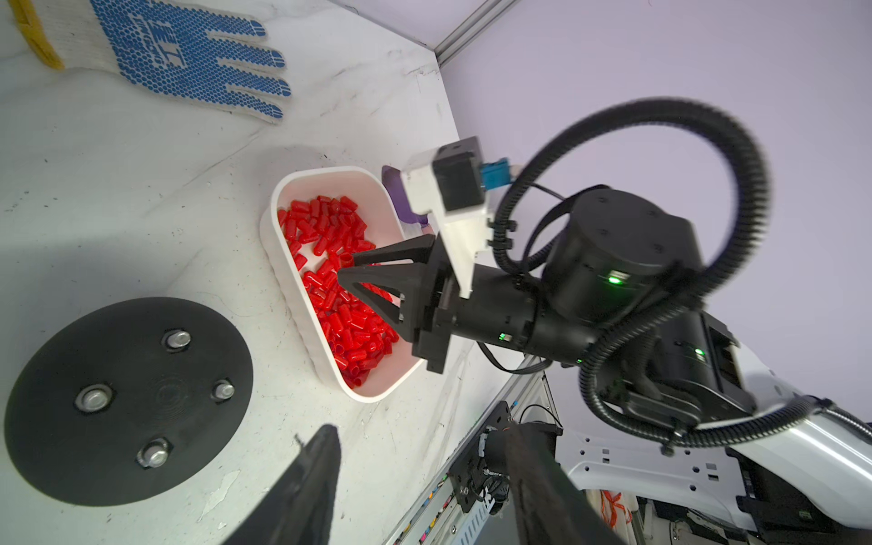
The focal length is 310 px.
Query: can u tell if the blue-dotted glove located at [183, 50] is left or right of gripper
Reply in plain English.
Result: To line up with the blue-dotted glove located at [183, 50], the gripper must shift left.
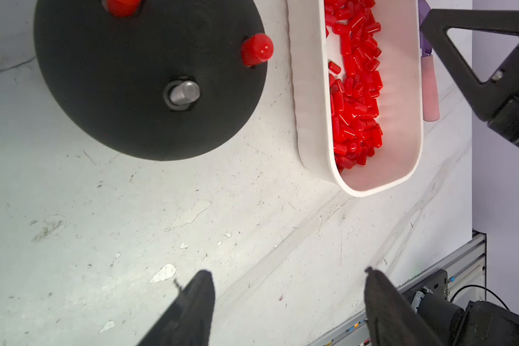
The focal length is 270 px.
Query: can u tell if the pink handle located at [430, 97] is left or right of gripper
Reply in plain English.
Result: To line up with the pink handle located at [430, 97], the gripper must shift right.
